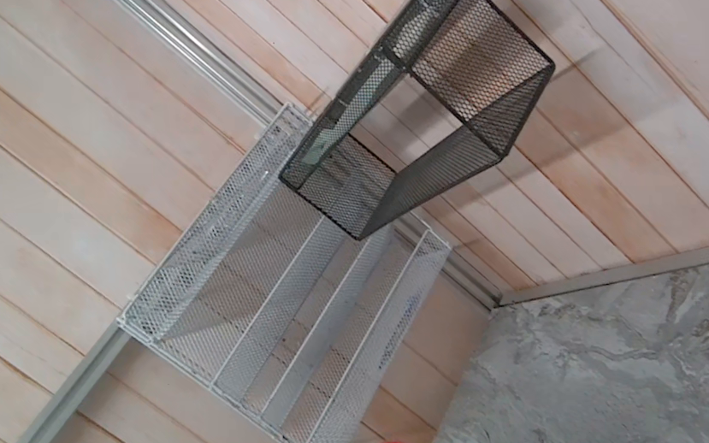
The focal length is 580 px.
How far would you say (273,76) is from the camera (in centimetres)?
83.5

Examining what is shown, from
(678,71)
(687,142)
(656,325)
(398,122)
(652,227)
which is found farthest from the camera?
(398,122)

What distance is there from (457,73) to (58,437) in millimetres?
624

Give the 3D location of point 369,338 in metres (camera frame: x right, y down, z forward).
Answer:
(0.021, 0.141, 0.752)

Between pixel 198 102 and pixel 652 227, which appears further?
pixel 198 102

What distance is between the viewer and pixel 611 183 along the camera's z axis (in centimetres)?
61.8

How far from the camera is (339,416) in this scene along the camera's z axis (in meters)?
0.718

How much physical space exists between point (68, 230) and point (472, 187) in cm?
53.7

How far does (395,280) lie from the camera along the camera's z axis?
820 millimetres

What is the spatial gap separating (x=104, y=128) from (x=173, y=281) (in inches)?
10.62

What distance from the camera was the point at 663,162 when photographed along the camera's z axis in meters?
0.556

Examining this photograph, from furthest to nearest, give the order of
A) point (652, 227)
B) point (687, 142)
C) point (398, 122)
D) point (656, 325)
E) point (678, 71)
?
point (398, 122), point (652, 227), point (656, 325), point (687, 142), point (678, 71)

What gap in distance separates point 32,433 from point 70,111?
38.5cm

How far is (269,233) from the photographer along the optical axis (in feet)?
2.785

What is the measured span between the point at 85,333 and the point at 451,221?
1.707 feet

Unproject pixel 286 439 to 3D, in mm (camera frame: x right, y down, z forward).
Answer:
(-77, 232, 671)

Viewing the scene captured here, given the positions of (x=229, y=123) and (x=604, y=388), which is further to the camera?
(x=229, y=123)

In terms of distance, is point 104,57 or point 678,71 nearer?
point 678,71

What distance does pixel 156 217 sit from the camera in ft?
2.660

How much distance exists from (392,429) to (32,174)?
0.596m

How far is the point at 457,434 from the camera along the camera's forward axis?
764 millimetres

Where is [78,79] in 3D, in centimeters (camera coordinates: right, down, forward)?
(-38.1, -18.6, 81.2)

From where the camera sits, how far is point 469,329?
0.935 meters
